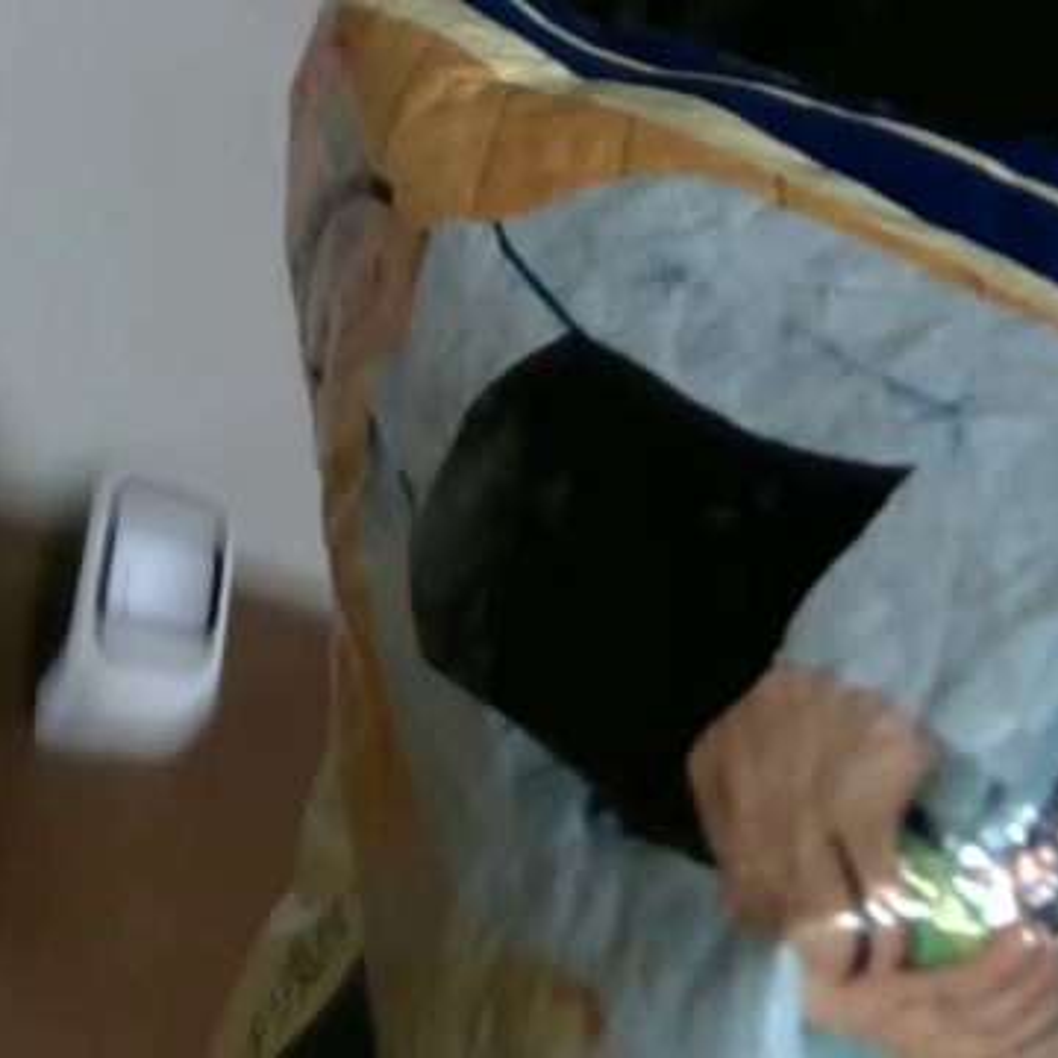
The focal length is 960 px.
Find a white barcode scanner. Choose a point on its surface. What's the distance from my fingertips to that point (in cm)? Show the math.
Where the fingertips would meet: at (503, 869), depth ~ 9.5 cm
White barcode scanner: at (130, 680), depth ~ 50.6 cm
Forward = object depth - fingertip depth = 50.6 - 9.5 = 41.1 cm
Right of the fingertips ~ -20.2 cm
Down from the fingertips ~ 4.5 cm
Distance = sqrt(forward**2 + right**2 + down**2) = sqrt(41.1**2 + (-20.2)**2 + 4.5**2) = 46.0 cm
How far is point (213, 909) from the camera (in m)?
0.531
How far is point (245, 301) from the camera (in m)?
0.506
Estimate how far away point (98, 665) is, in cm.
49.3
